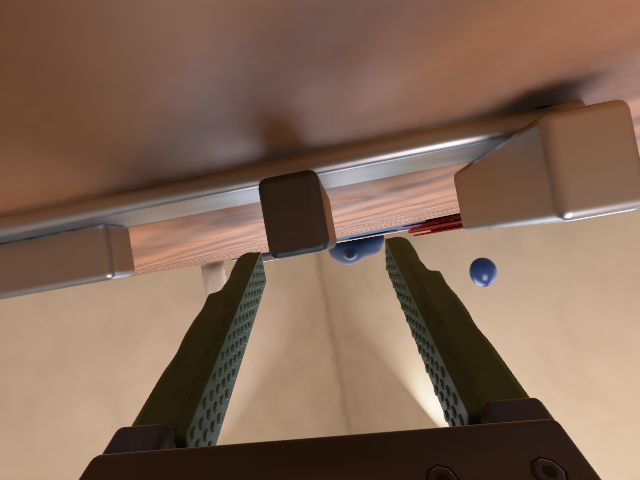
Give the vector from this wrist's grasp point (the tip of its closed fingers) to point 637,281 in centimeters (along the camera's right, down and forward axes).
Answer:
(154.2, 19.2, 147.1)

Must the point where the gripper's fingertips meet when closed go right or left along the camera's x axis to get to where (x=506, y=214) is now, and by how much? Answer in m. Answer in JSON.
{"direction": "right", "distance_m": 0.037}

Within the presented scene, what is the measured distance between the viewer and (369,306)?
10.000ft

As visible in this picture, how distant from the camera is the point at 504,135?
2.64 inches

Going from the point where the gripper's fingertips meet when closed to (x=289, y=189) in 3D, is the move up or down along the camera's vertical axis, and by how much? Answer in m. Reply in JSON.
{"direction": "up", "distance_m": 0.019}

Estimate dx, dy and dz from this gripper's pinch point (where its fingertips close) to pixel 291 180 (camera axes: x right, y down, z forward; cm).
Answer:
(-0.7, -2.1, -10.5)

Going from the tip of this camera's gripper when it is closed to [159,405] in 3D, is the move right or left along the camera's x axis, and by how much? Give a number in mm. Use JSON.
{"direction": "left", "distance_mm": 41}

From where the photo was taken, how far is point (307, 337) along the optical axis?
333.4cm

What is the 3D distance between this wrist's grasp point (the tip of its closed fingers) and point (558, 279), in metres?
2.192

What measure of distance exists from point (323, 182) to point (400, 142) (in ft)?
0.067

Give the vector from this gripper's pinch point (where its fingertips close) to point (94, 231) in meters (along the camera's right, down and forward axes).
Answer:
(-0.056, -0.012, -0.088)

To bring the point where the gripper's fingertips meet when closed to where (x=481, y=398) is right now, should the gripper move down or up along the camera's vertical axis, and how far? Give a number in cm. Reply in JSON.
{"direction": "down", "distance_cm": 2.4}

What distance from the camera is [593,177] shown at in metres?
0.053

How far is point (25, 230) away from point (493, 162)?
0.345 feet

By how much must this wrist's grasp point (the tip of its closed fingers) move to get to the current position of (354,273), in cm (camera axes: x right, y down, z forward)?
(32.0, 30.3, 297.7)

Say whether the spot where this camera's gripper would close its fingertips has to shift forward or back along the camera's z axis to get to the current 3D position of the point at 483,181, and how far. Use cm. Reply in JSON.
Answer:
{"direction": "back", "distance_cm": 8.9}

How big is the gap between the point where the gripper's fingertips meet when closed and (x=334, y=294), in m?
3.284

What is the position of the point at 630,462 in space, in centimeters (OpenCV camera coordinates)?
(160.7, 115.2, 174.4)

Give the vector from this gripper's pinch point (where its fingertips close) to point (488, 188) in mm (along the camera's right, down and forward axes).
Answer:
(37, -22, -91)
